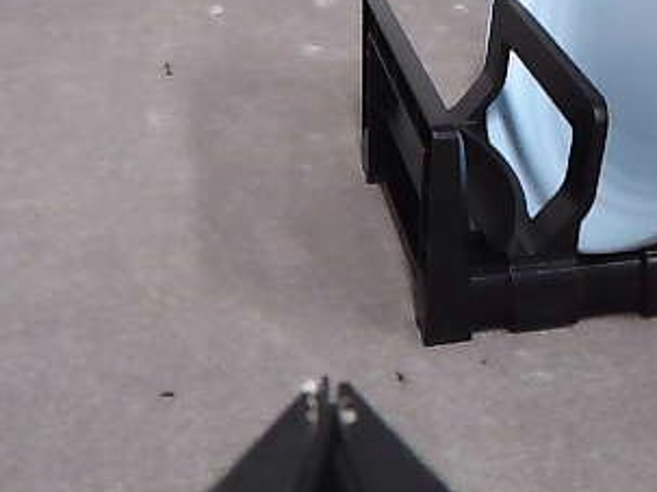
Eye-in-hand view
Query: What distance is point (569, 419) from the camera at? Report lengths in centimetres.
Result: Approximately 29.2 cm
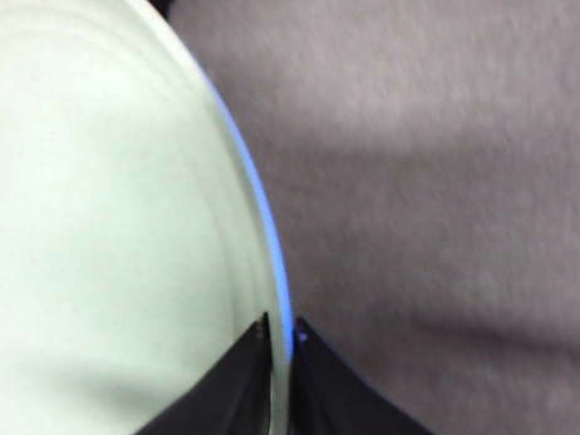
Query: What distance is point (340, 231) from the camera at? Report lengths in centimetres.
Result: Approximately 25.6 cm
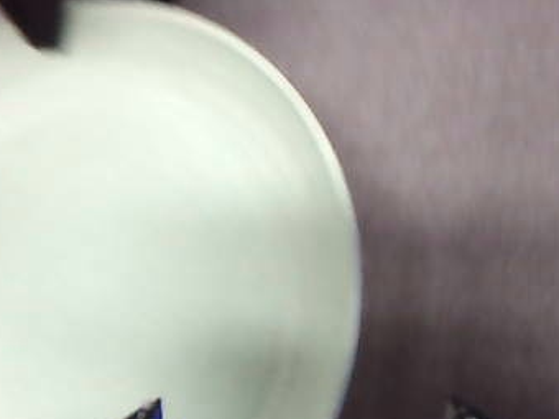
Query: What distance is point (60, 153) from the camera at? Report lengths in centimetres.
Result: Approximately 28.2 cm
